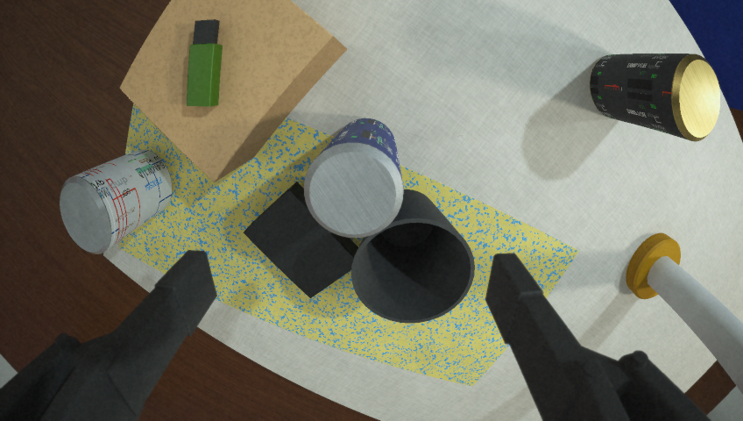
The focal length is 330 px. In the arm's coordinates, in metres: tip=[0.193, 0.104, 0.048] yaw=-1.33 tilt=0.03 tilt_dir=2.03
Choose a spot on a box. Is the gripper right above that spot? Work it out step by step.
Box: at (300, 243)
Going straight down, the gripper lands at: (359, 210)
Offset right in the picture ~ -0.064 m
Offset up in the picture ~ -0.076 m
Picture right, in the arm's axes = (cos(yaw), sin(yaw)) = (cos(-1.33), sin(-1.33)) = (0.238, -0.971)
Picture up, in the arm's axes = (-sin(yaw), cos(yaw)) = (0.971, 0.238)
Move = offset right * picture right + offset up * picture up = -0.064 * (0.238, -0.971) + (-0.076) * (0.971, 0.238) = (-0.089, 0.044) m
New position = tip + move = (0.193, 0.104) + (-0.089, 0.044) = (0.104, 0.148) m
Length of the move = sqrt((-0.089)**2 + 0.044**2) = 0.099 m
Lined up (within 0.02 m)? 0.099 >= 0.02, so no
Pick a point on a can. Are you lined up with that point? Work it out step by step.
Can: at (356, 181)
Going straight down, the gripper lands at: (359, 210)
Offset right in the picture ~ -0.001 m
Offset up in the picture ~ 0.016 m
Picture right, in the arm's axes = (cos(yaw), sin(yaw)) = (cos(-1.33), sin(-1.33)) = (0.238, -0.971)
Picture up, in the arm's axes = (-sin(yaw), cos(yaw)) = (0.971, 0.238)
Move = offset right * picture right + offset up * picture up = -0.001 * (0.238, -0.971) + 0.016 * (0.971, 0.238) = (0.015, 0.005) m
New position = tip + move = (0.193, 0.104) + (0.015, 0.005) = (0.208, 0.109) m
Length of the move = sqrt(0.015**2 + 0.005**2) = 0.016 m
Lined up (within 0.02 m)? 0.016 < 0.02, so yes
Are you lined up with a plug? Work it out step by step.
Plug: at (204, 65)
Going straight down, the gripper lands at: (359, 210)
Offset right in the picture ~ -0.102 m
Offset up in the picture ~ 0.085 m
Picture right, in the arm's axes = (cos(yaw), sin(yaw)) = (cos(-1.33), sin(-1.33)) = (0.238, -0.971)
Picture up, in the arm's axes = (-sin(yaw), cos(yaw)) = (0.971, 0.238)
Move = offset right * picture right + offset up * picture up = -0.102 * (0.238, -0.971) + 0.085 * (0.971, 0.238) = (0.058, 0.119) m
New position = tip + move = (0.193, 0.104) + (0.058, 0.119) = (0.251, 0.223) m
Length of the move = sqrt(0.058**2 + 0.119**2) = 0.132 m
Lined up (within 0.02 m)? 0.132 >= 0.02, so no
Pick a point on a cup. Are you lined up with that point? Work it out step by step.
Cup: at (413, 265)
Going straight down, the gripper lands at: (359, 210)
Offset right in the picture ~ 0.041 m
Offset up in the picture ~ -0.092 m
Picture right, in the arm's axes = (cos(yaw), sin(yaw)) = (cos(-1.33), sin(-1.33)) = (0.238, -0.971)
Picture up, in the arm's axes = (-sin(yaw), cos(yaw)) = (0.971, 0.238)
Move = offset right * picture right + offset up * picture up = 0.041 * (0.238, -0.971) + (-0.092) * (0.971, 0.238) = (-0.080, -0.062) m
New position = tip + move = (0.193, 0.104) + (-0.080, -0.062) = (0.113, 0.042) m
Length of the move = sqrt((-0.080)**2 + (-0.062)**2) = 0.101 m
Lined up (within 0.02 m)? 0.101 >= 0.02, so no
